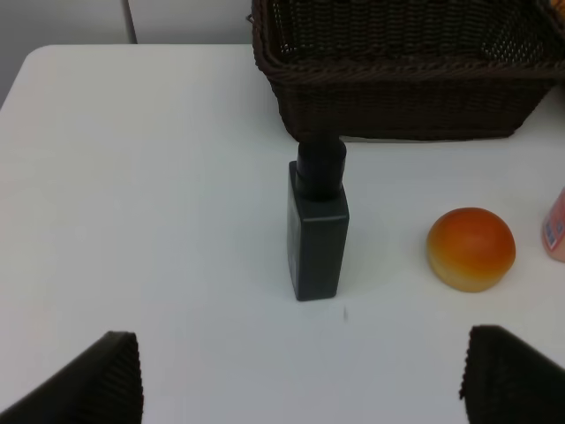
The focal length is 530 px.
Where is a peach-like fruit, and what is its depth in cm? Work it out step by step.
Position in the image: (471, 249)
Endpoints: (439, 218), (500, 279)
Apparent span = sqrt((500 - 439)^2 + (279 - 218)^2) = 86 px
Physical span ≈ 6.6 cm
Depth = focal length * physical span / apparent span = 530 * 6.6 / 86 = 40.7 cm
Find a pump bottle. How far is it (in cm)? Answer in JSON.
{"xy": [318, 239], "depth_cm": 35.9}
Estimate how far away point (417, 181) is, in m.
0.53
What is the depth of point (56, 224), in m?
0.48
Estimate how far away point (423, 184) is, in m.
0.53
